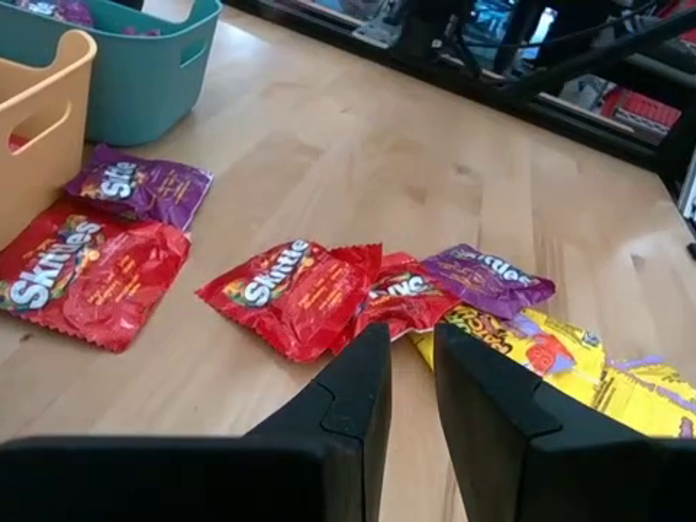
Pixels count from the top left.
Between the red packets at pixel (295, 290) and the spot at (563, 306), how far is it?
191mm

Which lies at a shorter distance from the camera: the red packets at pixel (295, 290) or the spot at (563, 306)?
The red packets at pixel (295, 290)

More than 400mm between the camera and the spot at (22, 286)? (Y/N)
N

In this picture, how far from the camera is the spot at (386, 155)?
420mm

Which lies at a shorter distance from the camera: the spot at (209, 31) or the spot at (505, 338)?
The spot at (505, 338)

